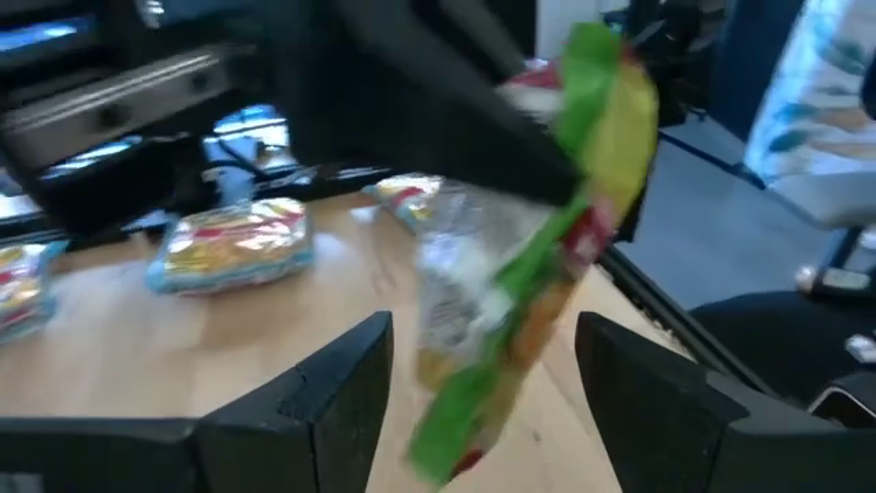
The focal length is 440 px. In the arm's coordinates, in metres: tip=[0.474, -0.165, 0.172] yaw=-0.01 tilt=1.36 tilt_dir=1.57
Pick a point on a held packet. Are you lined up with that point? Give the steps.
Held packet: at (548, 260)
Spot straight below the gripper: (482, 327)
Offset right in the picture ~ 0.016 m
Offset up in the picture ~ 0.006 m
Picture right, in the arm's axes = (cos(yaw), sin(yaw)) = (cos(-0.01), sin(-0.01)) = (1.000, -0.010)
Picture up, in the arm's axes = (-sin(yaw), cos(yaw)) = (0.010, 1.000)
Move = offset right * picture right + offset up * picture up = 0.016 * (1.000, -0.010) + 0.006 * (0.010, 1.000) = (0.016, 0.006) m
Goal = tip + move = (0.474, -0.165) + (0.016, 0.006) = (0.490, -0.159) m
Length of the move = sqrt(0.016**2 + 0.006**2) = 0.017 m
Lined up (within 0.02 m)? 0.017 < 0.02, so yes
